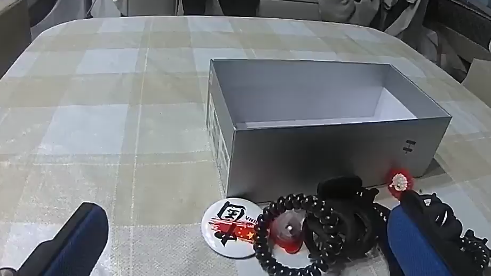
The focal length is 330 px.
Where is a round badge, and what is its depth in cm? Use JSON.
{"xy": [231, 227], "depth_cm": 19.5}
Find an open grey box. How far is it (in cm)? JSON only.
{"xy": [333, 144], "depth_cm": 21.0}
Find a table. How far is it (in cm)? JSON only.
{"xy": [98, 123], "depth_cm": 27.9}
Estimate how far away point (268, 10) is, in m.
1.201
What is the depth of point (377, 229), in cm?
18.6
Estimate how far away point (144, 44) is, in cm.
44.7
